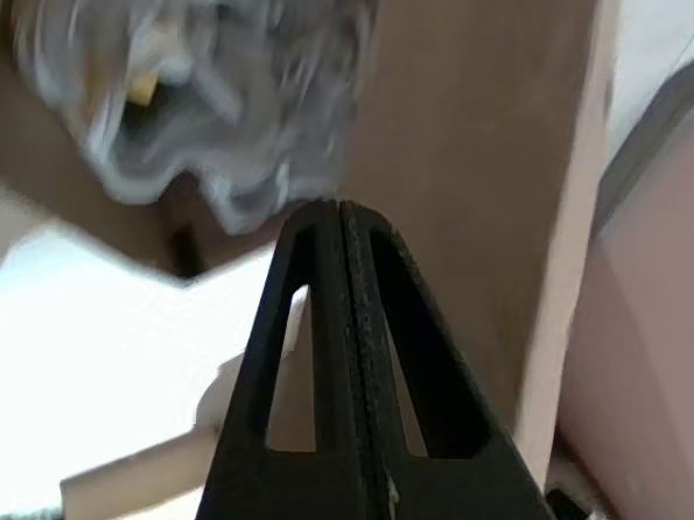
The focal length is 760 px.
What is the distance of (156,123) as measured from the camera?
0.376 metres

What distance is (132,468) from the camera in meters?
1.217

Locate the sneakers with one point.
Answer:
(188,39)

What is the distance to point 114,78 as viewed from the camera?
1.075ft

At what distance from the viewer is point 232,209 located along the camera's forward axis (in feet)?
1.527

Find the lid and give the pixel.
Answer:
[493,120]

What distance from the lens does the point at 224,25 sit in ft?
1.138

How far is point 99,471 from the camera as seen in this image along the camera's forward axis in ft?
3.943

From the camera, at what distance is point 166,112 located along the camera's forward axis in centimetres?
37.4

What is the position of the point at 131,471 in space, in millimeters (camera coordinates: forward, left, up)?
(1217, 357, -349)

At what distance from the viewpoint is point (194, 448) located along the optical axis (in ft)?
3.988

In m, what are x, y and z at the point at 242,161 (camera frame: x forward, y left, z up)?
(0.415, 0.059, 0.054)
